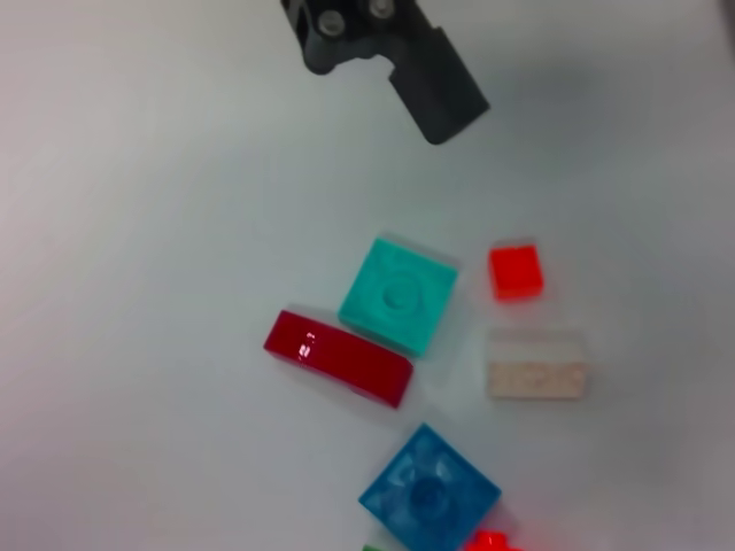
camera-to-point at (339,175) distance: 26.4 centimeters.
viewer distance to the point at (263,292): 24.9 centimeters.
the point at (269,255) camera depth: 25.4 centimeters.
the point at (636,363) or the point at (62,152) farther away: The point at (62,152).
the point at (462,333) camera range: 24.0 centimeters.
